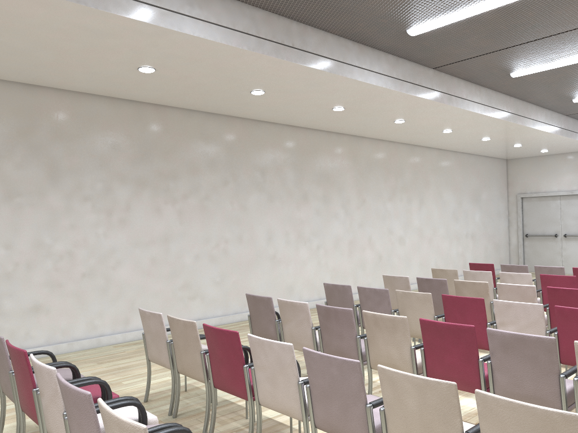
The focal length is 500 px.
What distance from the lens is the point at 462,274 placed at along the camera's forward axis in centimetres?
1359

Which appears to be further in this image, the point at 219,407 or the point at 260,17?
the point at 260,17

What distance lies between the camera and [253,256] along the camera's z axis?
881 centimetres

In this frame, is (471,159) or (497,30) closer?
(497,30)

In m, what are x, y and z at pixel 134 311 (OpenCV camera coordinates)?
(-2.26, 1.38, 7.30)

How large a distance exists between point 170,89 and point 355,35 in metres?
2.55

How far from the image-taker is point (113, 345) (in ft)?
22.8

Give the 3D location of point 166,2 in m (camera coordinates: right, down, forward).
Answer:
(-1.15, -2.02, 4.70)

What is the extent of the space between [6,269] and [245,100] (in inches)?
154

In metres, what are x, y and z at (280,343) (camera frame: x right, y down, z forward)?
(-0.05, 0.80, 3.15)

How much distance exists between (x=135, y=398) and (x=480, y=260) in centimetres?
1305

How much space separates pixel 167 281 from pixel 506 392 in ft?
17.8

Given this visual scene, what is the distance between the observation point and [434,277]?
312 inches

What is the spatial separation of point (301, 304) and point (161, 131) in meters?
4.16

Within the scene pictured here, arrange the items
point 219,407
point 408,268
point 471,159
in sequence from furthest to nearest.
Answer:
point 471,159
point 408,268
point 219,407

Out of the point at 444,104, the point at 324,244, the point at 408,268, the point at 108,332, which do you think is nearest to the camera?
the point at 108,332

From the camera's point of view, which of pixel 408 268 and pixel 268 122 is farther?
pixel 408 268

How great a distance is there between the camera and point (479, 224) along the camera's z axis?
564 inches

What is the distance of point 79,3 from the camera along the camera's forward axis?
416cm

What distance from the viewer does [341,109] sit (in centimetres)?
810

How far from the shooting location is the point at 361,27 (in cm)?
608

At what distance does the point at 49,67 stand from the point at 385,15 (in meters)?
3.92

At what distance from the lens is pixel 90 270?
6.89 m
